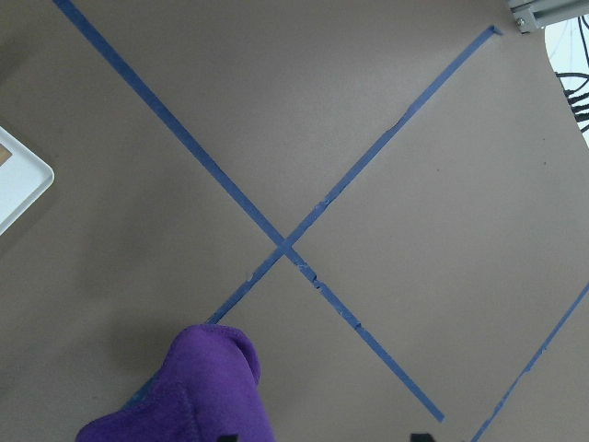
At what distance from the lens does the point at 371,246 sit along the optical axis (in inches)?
17.93

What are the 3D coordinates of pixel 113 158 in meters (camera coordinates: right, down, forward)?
(-0.144, -0.051, 0.339)

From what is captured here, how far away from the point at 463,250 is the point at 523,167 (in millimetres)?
135

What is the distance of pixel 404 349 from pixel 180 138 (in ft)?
1.112

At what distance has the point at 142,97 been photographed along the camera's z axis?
0.341m

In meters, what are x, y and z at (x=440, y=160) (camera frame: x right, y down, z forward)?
(0.162, -0.070, 0.478)

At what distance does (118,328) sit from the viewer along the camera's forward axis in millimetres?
359

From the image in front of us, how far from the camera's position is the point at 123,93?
335 millimetres

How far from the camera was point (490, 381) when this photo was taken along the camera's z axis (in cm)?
56.7

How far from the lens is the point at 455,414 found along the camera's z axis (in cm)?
54.7

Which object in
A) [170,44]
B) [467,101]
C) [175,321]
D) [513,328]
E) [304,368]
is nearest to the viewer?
[170,44]

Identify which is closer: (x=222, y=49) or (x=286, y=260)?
(x=222, y=49)

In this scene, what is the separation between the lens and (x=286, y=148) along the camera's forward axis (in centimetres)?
40.0

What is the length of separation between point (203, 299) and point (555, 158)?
0.482 metres

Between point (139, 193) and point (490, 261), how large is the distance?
42.1 centimetres

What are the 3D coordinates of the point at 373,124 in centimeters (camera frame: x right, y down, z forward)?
(7.9, -10.0, 43.5)

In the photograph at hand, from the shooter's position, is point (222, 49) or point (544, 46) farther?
point (544, 46)

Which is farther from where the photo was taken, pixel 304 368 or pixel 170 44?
pixel 304 368

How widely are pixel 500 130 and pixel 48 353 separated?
51.8 cm

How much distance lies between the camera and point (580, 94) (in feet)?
1.874

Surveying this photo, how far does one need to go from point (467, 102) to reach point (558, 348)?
15.49 inches

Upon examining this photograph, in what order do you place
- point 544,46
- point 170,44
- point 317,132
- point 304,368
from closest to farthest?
point 170,44
point 317,132
point 304,368
point 544,46

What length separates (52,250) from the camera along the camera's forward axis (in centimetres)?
33.0
